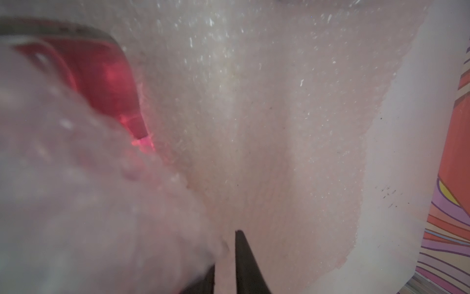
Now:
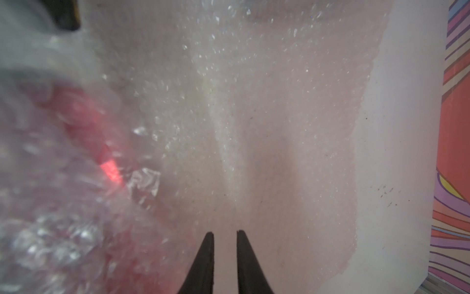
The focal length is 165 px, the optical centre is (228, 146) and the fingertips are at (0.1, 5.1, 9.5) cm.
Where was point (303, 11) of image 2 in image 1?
out of view
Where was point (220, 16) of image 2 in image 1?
out of view
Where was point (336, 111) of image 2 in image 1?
[355, 108]
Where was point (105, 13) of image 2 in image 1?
out of view
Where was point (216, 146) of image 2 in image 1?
[233, 135]
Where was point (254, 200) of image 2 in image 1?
[265, 192]
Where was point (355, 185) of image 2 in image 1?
[362, 184]
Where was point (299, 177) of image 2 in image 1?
[311, 173]
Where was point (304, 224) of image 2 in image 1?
[310, 219]
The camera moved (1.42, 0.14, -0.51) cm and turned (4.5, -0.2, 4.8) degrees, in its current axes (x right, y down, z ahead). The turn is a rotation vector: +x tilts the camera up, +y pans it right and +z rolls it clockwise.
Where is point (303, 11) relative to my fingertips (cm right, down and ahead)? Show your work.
In image 1: out of view, so can't triangulate
Estimated depth ≈ 14.8 cm
Right of the camera ≈ 6.8 cm
Down from the camera ≈ -11.4 cm
From the fingertips = (right, down, depth) - fingertips = (6.8, -11.4, 14.8) - (0.1, 5.1, 9.5) = (6.7, -16.5, 5.3) cm
Is that point where the fingertips would close? no
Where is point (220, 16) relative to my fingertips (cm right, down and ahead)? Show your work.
In image 1: out of view, so can't triangulate
Estimated depth ≈ 12.0 cm
Right of the camera ≈ -0.6 cm
Down from the camera ≈ -8.9 cm
From the fingertips = (right, down, depth) - fingertips = (-0.6, -8.9, 12.0) - (0.1, 5.1, 9.5) = (-0.7, -14.0, 2.5) cm
Is that point where the fingertips would close? no
